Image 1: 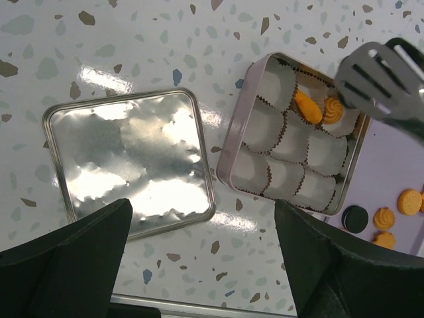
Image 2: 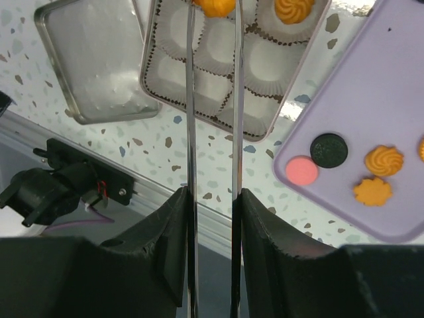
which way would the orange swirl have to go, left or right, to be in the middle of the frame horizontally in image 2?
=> Left
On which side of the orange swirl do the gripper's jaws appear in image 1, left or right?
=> Left
